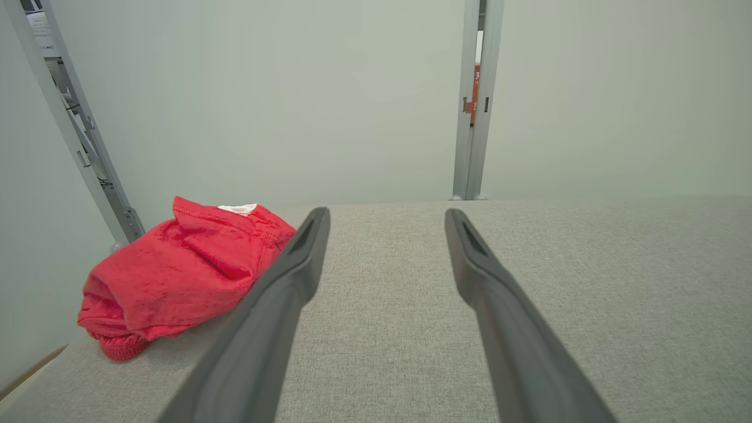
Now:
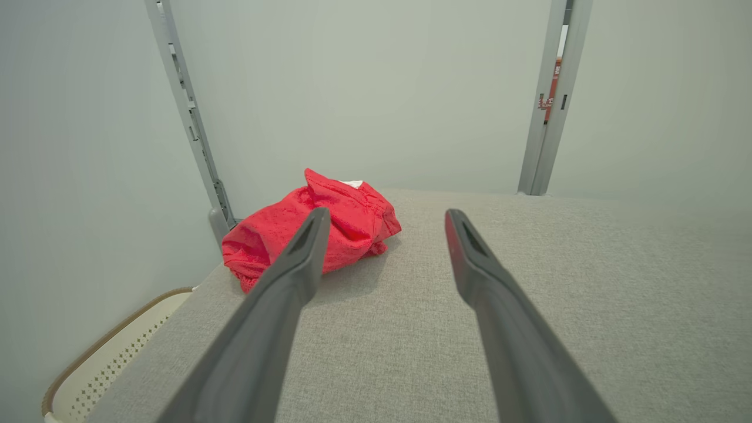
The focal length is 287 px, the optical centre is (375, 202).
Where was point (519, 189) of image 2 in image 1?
[454, 193]
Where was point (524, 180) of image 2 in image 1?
[458, 183]
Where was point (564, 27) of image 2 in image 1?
[479, 33]
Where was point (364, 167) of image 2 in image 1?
[295, 181]
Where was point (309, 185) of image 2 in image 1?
[176, 218]
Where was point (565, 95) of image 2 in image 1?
[487, 98]
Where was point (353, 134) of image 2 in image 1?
[279, 147]
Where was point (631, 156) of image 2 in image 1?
[553, 153]
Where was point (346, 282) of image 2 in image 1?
hidden
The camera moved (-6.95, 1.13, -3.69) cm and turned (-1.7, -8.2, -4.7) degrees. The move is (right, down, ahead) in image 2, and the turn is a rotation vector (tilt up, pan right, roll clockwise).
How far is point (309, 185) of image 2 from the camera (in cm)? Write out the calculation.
Match in image 1: (176, 218)
Lens distortion: small
Corrected for the turn = (176, 218) rotated by (1.7, 8.2, 4.7) degrees = (231, 195)
Parallax in x = 231 - 309 = -78 px
Pixels from centre = 231 - 375 = -144 px
Depth = (focal length * move right - pixels from centre * move ahead) / parallax = (287 * (-6.95) - (-144) * (-3.69)) / (-78) = (-1994.65 - 531.36) / (-78) = -2526.01 / (-78) = 32.4 cm
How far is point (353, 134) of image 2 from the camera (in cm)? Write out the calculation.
Match in image 1: (279, 147)
Lens distortion: small
Corrected for the turn = (279, 147) rotated by (1.7, 8.2, 4.7) degrees = (327, 134)
Parallax in x = 327 - 353 = -26 px
Pixels from centre = 327 - 375 = -48 px
Depth = (focal length * move right - pixels from centre * move ahead) / parallax = (287 * (-6.95) - (-48) * (-3.69)) / (-26) = (-1994.65 - 177.12) / (-26) = -2171.77 / (-26) = 83.5 cm
